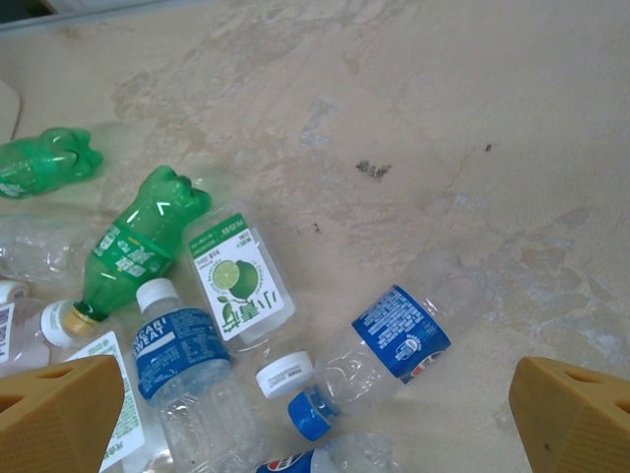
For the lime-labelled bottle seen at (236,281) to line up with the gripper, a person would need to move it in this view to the right.
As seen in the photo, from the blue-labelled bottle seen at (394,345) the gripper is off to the left.
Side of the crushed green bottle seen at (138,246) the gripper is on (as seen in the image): right
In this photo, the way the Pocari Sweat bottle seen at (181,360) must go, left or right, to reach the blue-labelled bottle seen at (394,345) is right.
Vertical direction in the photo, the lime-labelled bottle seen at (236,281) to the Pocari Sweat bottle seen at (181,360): down.
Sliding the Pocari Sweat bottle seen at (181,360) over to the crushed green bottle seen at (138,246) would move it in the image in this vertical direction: up.
